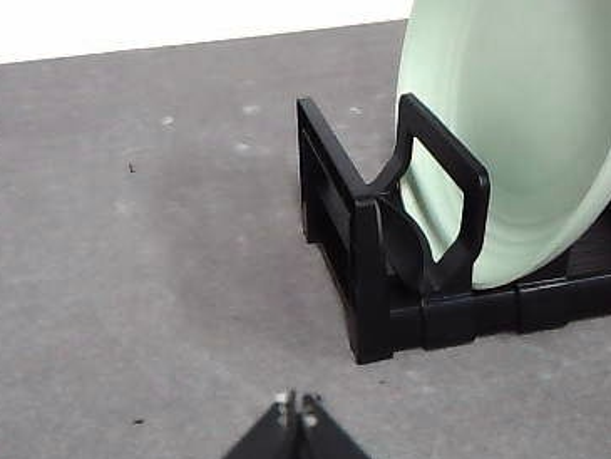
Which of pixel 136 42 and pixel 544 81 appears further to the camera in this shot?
pixel 136 42

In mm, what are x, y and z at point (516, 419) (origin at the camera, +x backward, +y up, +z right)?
(-291, -73, 81)

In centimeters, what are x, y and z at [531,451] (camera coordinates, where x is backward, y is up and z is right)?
(-27.7, -8.2, 8.3)

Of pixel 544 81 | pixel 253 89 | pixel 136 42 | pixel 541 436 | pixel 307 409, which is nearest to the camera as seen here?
pixel 307 409

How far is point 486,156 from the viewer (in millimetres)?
373

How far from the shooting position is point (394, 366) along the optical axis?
1.060 ft

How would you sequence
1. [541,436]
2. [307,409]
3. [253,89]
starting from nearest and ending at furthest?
[307,409], [541,436], [253,89]

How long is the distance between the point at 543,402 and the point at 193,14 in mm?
565

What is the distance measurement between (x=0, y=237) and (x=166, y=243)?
97 millimetres

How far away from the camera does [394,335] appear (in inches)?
12.88

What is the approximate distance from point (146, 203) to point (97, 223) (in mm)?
33

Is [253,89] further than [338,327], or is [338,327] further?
[253,89]

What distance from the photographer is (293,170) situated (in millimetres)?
494

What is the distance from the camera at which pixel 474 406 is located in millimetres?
299

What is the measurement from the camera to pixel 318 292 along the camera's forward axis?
0.374 m

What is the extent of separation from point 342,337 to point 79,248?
165mm

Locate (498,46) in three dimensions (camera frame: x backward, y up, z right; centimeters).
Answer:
(-37.9, 8.9, 9.4)

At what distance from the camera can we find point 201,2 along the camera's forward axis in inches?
29.30

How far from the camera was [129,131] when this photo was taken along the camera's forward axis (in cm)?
56.0

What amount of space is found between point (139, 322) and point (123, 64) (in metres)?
0.404

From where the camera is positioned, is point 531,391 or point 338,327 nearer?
point 531,391

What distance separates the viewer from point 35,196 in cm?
47.5

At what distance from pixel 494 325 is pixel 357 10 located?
0.524 meters
